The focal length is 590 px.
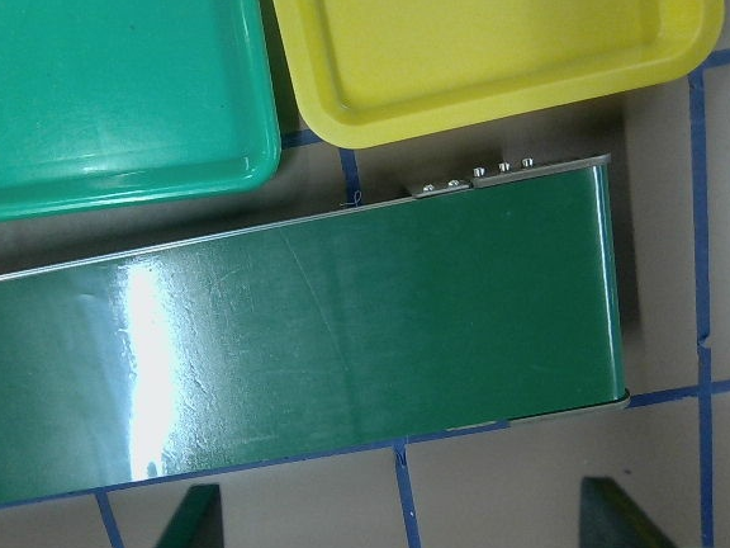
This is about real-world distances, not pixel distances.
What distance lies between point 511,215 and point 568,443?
0.708 feet

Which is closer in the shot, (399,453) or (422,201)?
(422,201)

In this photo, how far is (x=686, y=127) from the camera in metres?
0.400

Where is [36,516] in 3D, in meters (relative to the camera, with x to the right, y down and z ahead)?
(-0.269, 0.199, 0.473)

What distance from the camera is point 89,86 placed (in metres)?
0.388

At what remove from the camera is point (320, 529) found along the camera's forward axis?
1.569ft

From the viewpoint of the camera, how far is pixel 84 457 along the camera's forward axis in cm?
38.0

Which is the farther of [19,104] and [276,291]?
[19,104]

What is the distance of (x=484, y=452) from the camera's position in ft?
1.515

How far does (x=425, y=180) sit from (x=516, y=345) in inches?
5.02

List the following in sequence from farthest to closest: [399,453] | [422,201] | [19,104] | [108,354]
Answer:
[399,453] → [19,104] → [108,354] → [422,201]

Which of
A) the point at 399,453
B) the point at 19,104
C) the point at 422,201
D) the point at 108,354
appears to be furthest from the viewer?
the point at 399,453

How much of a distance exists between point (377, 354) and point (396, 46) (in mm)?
199

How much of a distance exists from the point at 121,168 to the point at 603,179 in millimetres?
310

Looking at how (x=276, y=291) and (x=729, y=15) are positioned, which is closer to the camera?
(x=276, y=291)

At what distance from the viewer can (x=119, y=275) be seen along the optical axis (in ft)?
1.154

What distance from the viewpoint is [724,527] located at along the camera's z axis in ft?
1.582

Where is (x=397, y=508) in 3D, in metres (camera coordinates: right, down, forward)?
(0.026, 0.189, 0.473)

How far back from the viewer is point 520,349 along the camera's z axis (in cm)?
36.5

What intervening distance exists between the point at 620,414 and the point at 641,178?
179 millimetres

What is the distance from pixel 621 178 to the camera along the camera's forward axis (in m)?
0.408

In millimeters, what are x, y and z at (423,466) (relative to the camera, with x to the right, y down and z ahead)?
(46, 151, 464)

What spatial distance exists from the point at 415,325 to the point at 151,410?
176mm
